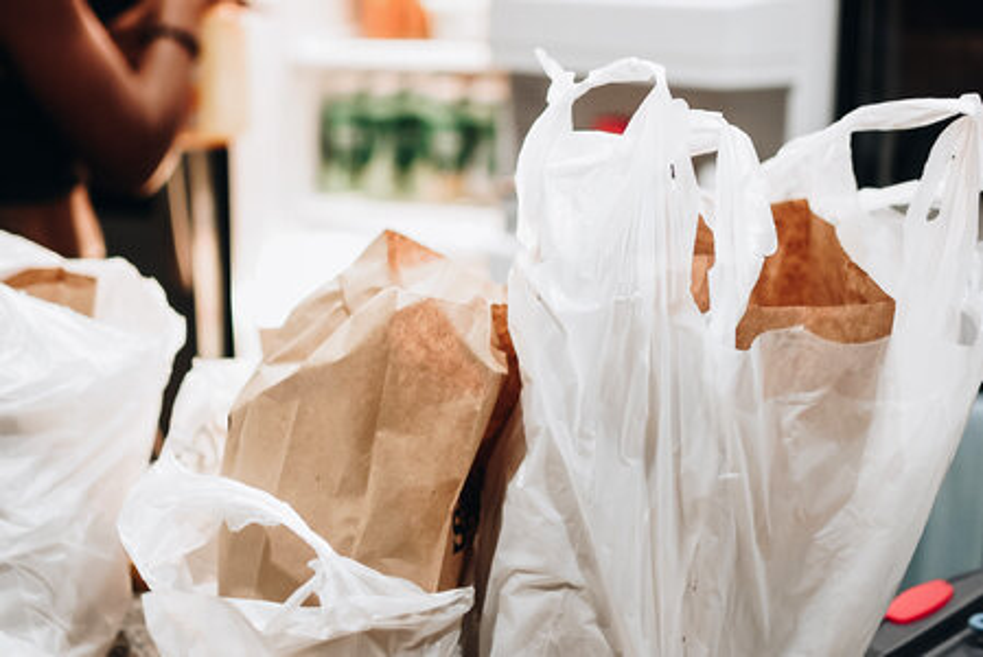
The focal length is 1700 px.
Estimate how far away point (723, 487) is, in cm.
110.1
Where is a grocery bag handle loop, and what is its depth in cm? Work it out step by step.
Position in the image: (734, 220)
Edges: (719, 114), (734, 342)
Span in the image = sqrt((734 - 719)^2 + (342 - 114)^2) = 228 px
Physical span: about 15.0 cm
Depth = focal length * physical span / span in the image = 1700 * 15.0 / 228 = 111.8 cm
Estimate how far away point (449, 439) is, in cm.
112.5
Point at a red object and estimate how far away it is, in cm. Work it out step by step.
Position in the image: (920, 601)
Edges: (885, 616), (951, 585)
Span in the image = sqrt((951 - 885)^2 + (616 - 585)^2) = 73 px
Physical span: about 5.3 cm
Depth = focal length * physical span / span in the image = 1700 * 5.3 / 73 = 123.4 cm
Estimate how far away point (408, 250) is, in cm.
123.6
